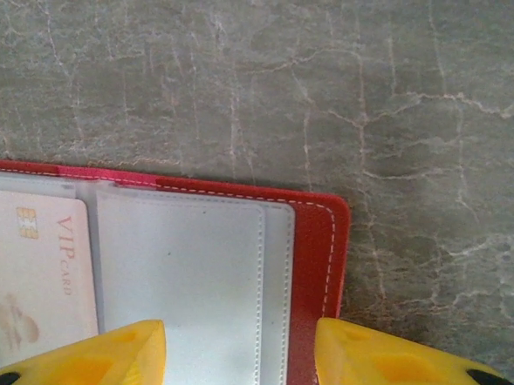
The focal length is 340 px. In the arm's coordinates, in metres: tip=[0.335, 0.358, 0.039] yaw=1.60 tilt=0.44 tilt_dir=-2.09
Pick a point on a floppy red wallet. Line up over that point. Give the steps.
Floppy red wallet: pixel (313, 252)
Spot straight below the gripper: (257, 307)
Offset right in the picture ≈ 0.017 m
Offset up in the picture ≈ 0.021 m
Picture right, in the arm's axes = (cos(yaw), sin(yaw)) = (cos(1.60), sin(1.60)) = (-0.029, 1.000)
Picture up, in the arm's axes = (-sin(yaw), cos(yaw)) = (-1.000, -0.029)
Move = offset right × picture right + offset up × picture up = 0.017 × (-0.029, 1.000) + 0.021 × (-1.000, -0.029) = (-0.021, 0.016) m
Goal = tip + move = (0.335, 0.358) + (-0.021, 0.016) = (0.314, 0.374) m
Length of the move = √((-0.021)² + 0.016²) = 0.026 m
Already lined up (within 0.02 m)? 0.026 ≥ 0.02, so no
